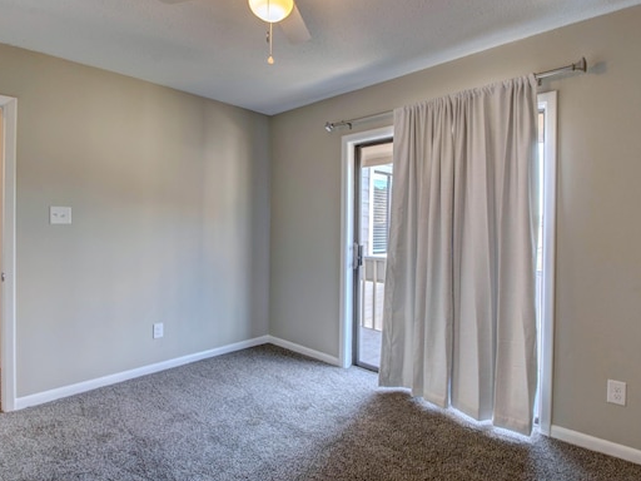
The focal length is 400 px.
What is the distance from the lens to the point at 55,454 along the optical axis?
2.15m

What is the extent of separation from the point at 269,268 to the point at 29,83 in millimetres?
2467

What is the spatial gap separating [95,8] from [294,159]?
2.06 metres

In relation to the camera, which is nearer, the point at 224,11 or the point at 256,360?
the point at 224,11

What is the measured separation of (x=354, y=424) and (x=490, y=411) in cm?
84

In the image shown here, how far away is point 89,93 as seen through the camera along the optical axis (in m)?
2.92

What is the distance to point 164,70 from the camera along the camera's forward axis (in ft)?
9.74

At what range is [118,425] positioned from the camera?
2464 millimetres

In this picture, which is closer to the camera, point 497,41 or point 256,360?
point 497,41

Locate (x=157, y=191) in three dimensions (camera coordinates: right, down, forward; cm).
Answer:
(-136, -41, 332)

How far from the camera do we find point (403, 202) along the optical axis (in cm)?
288

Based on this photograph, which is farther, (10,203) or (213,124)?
(213,124)

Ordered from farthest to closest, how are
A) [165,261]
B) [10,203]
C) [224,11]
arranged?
[165,261] > [10,203] > [224,11]

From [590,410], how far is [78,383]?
3334mm

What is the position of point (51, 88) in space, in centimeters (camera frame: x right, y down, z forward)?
(-185, -105, 275)

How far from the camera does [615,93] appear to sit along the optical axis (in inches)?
82.8

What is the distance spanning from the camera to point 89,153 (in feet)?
9.64

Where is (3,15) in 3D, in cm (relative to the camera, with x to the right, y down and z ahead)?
(-176, -125, 221)

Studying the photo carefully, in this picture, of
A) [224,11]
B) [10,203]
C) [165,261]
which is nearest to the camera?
[224,11]

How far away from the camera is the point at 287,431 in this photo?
2395 mm

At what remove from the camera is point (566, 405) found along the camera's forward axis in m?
2.29

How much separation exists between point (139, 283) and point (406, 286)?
212cm

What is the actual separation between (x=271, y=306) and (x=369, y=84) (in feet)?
7.74
